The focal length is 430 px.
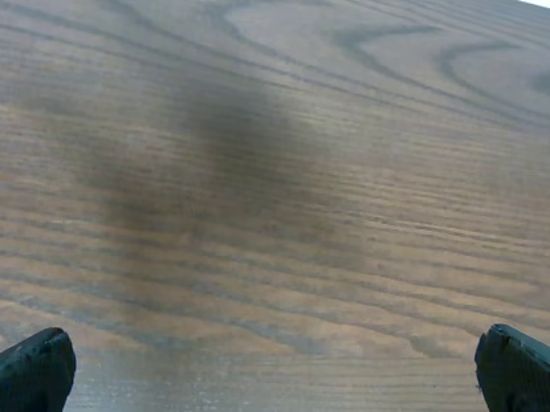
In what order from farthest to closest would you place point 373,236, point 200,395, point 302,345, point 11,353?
point 373,236, point 302,345, point 200,395, point 11,353

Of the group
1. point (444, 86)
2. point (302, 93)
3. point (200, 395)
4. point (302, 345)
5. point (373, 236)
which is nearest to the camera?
point (200, 395)

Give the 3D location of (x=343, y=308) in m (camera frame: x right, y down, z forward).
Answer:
(0.045, 0.066, 0.281)

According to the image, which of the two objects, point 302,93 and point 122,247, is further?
point 302,93

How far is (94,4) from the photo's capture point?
0.313 metres

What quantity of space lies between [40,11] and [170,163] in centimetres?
14.7

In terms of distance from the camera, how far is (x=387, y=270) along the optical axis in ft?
0.975

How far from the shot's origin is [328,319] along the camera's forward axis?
0.276m

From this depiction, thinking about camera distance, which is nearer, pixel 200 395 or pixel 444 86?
pixel 200 395

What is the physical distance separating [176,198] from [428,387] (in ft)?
0.664

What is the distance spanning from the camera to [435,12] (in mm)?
399

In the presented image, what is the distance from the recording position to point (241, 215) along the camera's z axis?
285 mm

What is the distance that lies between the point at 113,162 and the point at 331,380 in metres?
0.194

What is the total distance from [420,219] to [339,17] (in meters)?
0.186

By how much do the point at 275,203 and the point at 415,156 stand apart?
0.404 feet

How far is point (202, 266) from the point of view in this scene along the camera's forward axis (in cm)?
26.7

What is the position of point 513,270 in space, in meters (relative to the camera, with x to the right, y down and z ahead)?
(0.179, 0.049, 0.322)

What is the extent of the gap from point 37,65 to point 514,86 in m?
0.394

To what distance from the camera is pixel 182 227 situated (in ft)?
0.895

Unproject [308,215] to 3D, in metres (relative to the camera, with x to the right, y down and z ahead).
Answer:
(0.023, 0.006, 0.297)

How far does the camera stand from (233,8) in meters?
0.343

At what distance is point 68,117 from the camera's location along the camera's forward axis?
10.99 inches

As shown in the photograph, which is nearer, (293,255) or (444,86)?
(293,255)
